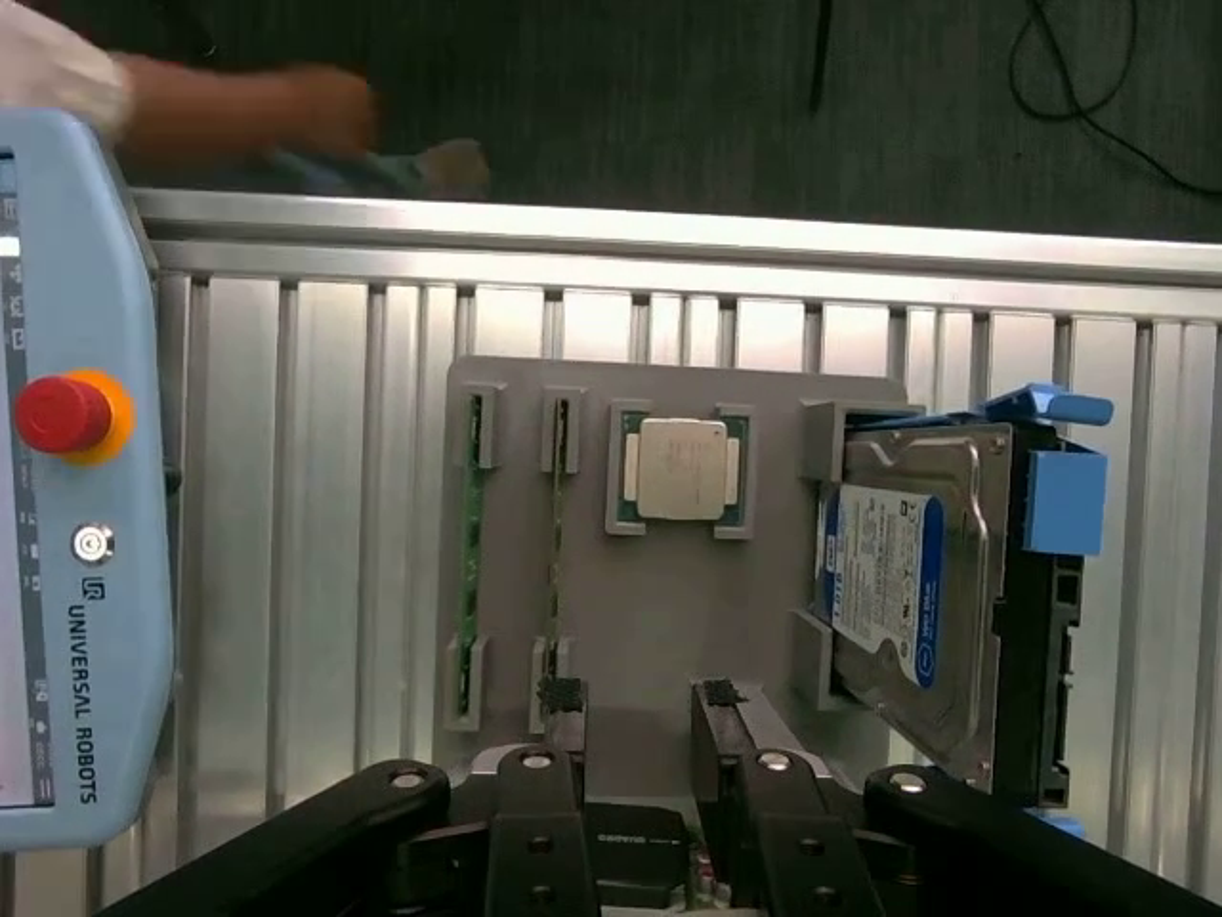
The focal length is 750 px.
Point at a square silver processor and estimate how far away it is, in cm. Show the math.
Position in the image: (676, 457)
Edge pixels: (626, 467), (727, 471)
Size in the image = √((727 - 626)² + (471 - 467)²) = 101 px
True size ≈ 4.4 cm
Depth = focal length · true size / size in the image = 750 · 4.4 / 101 = 32.7 cm
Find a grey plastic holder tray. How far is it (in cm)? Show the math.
Position in the image: (669, 606)
Edge pixels: (662, 795), (684, 369)
Size in the image = √((684 - 662)² + (795 - 369)²) = 427 px
True size ≈ 19.2 cm
Depth = focal length · true size / size in the image = 750 · 19.2 / 427 = 33.7 cm
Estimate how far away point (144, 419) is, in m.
0.29
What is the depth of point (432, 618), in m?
0.34
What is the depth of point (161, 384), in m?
0.34
